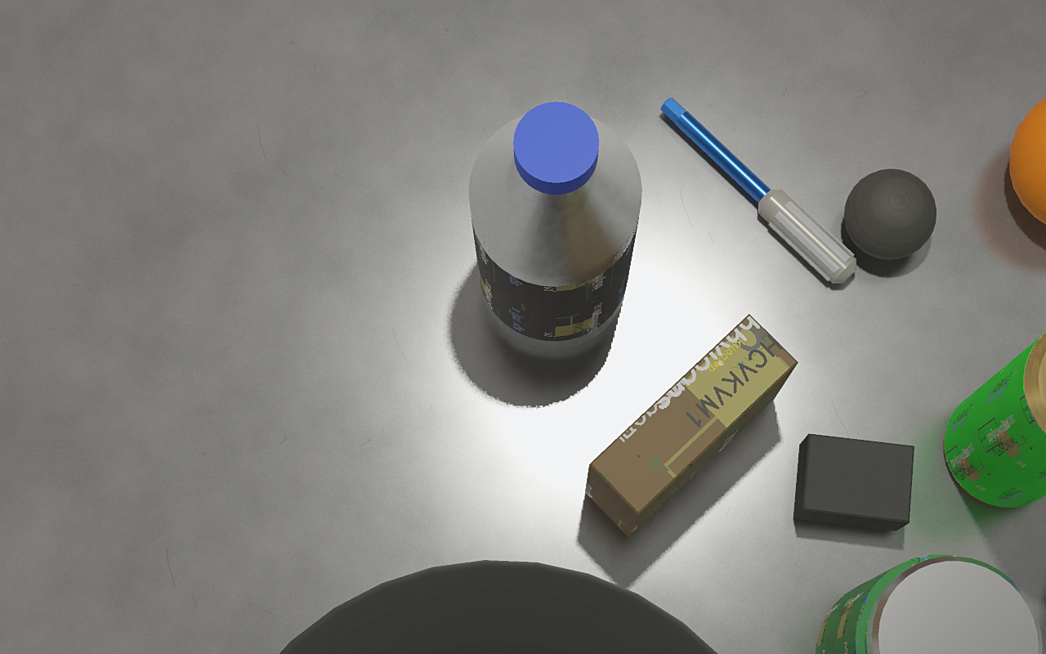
<question>What's the distance to the ball at <890, 213> from the camera position in cm?</question>
<answer>72.0 cm.</answer>
<question>What's the distance to the block at <854, 482> from the camera position in cm?</question>
<answer>70.2 cm.</answer>
<question>What's the distance to the box at <688, 425> from the camera position in cm?</question>
<answer>66.2 cm.</answer>
<question>What's the distance to pixel <628, 224> from the camera position in cm?</question>
<answer>63.1 cm.</answer>
<question>What's the distance to pixel <895, 491> from the camera position in cm?</question>
<answer>70.1 cm.</answer>
<question>What's the distance to pixel <856, 81> from the camera position in cm?</question>
<answer>77.6 cm.</answer>
<question>Tell me the distance between the camera and the screwdriver at <773, 203>. (in cm)</question>
<answer>74.7 cm.</answer>
<question>is pixel <603, 196> more distant from the lens than pixel <164, 318>
Return a boolean.</question>
<answer>False</answer>
